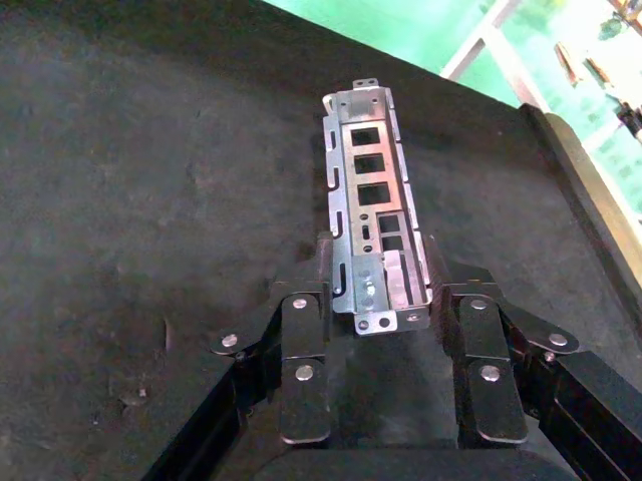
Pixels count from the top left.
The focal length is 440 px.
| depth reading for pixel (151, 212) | 15.8 centimetres |
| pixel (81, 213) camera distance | 14.6 centimetres |
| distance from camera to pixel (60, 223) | 14.1 centimetres |
